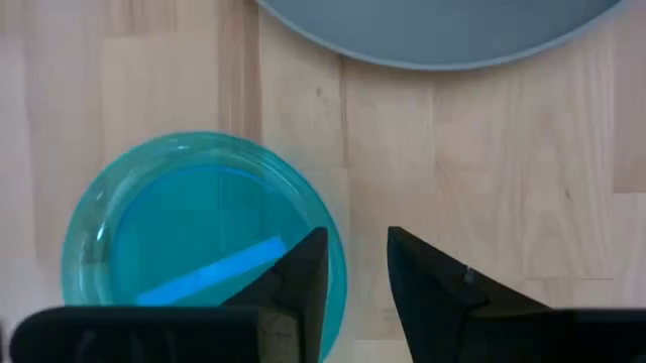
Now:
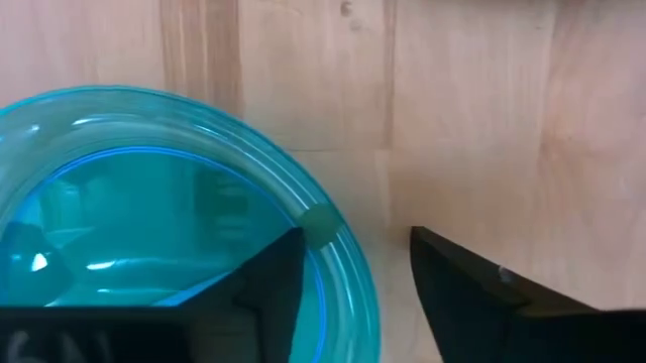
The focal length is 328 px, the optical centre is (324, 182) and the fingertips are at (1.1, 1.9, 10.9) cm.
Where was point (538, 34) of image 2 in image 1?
[424, 102]
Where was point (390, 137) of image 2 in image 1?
[347, 161]
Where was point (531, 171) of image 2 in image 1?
[430, 178]
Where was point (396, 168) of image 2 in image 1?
[352, 178]
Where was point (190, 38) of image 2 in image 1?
[234, 108]
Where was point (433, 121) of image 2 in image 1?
[371, 151]
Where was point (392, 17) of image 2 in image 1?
[344, 95]
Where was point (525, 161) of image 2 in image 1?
[426, 172]
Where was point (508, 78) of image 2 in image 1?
[411, 125]
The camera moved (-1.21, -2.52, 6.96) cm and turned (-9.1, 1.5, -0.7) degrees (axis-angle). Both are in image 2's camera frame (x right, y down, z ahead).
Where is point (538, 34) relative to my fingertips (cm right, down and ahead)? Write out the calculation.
In image 1: (424, 102)
Lens distortion: small
Without the rotation = (424, 102) rotated by (9.1, -1.5, 0.7) degrees = (421, 46)
Shift in x = 421 - 538 = -117 px
Pixels from centre = 421 - 324 = 97 px
Depth = (focal length * move right - pixels from centre * move ahead) / shift = (328 * (-1.21) - 97 * 6.96) / (-117) = (-396.88 - 675.12) / (-117) = -1072 / (-117) = 9.2 cm
Right of the camera = (x - centre x) * depth / focal length = (538 - 324) * 9.2 / 328 = 6.0 cm
Down from the camera = (y - centre y) * depth / focal length = (34 - 182) * 9.2 / 328 = -4.2 cm
From the fingertips = (right, down, depth) - fingertips = (6.0, -4.2, 9.2) - (1.1, 1.9, 10.9) = (4.9, -6.1, -1.7) cm
Between the fingers? no
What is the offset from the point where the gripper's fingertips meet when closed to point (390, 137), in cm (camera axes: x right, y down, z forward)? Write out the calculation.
In image 1: (347, 161)
Lens distortion: small
Without the rotation = (347, 161) rotated by (9.1, -1.5, 0.7) degrees = (339, 108)
Shift in x = 339 - 390 = -51 px
Pixels from centre = 339 - 324 = 15 px
Depth = (focal length * move right - pixels from centre * move ahead) / shift = (328 * (-1.21) - 15 * 6.96) / (-51) = (-396.88 - 104.4) / (-51) = -501.28 / (-51) = 9.8 cm
Right of the camera = (x - centre x) * depth / focal length = (390 - 324) * 9.8 / 328 = 2.0 cm
Down from the camera = (y - centre y) * depth / focal length = (137 - 182) * 9.8 / 328 = -1.3 cm
From the fingertips = (right, down, depth) - fingertips = (2.0, -1.3, 9.8) - (1.1, 1.9, 10.9) = (0.9, -3.2, -1.1) cm
Between the fingers? no
